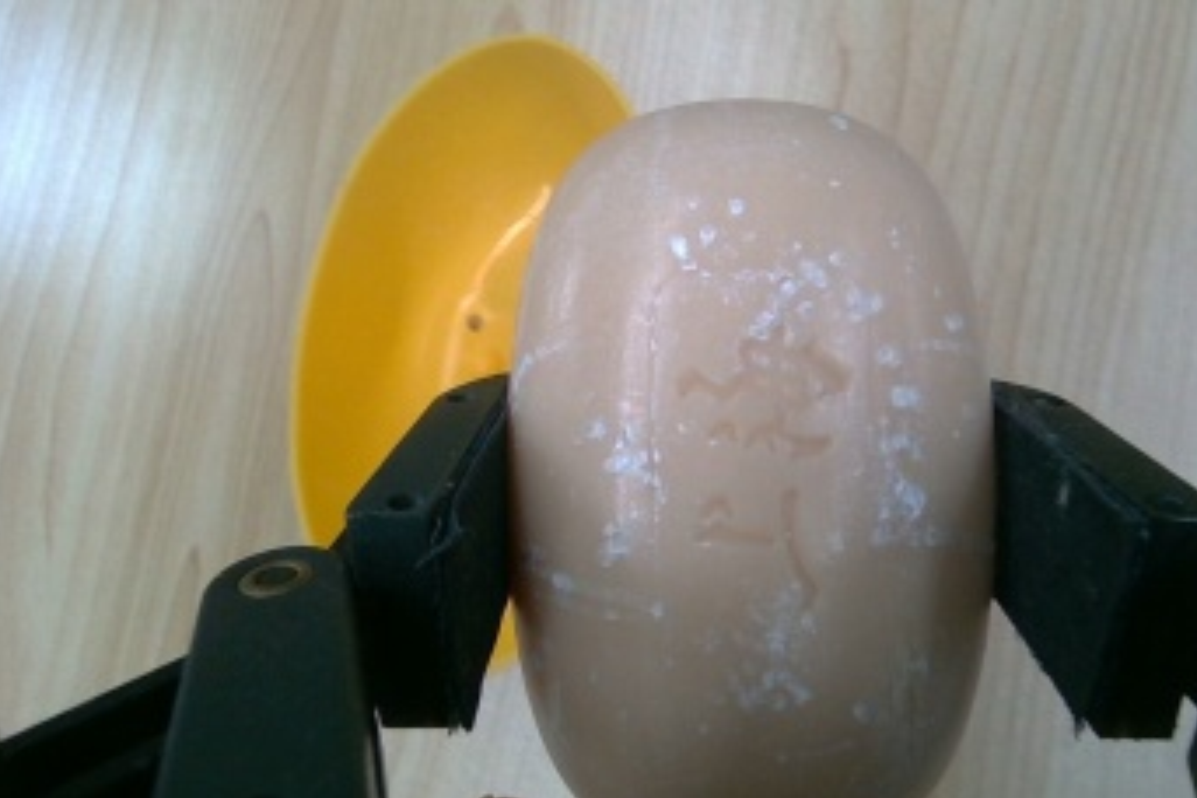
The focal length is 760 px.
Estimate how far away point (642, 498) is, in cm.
7.1
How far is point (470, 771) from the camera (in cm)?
19.4
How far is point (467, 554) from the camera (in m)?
0.073
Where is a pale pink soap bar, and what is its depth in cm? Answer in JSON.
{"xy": [754, 411], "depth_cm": 7.0}
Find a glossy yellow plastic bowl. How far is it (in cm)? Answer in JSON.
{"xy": [474, 148], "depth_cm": 15.9}
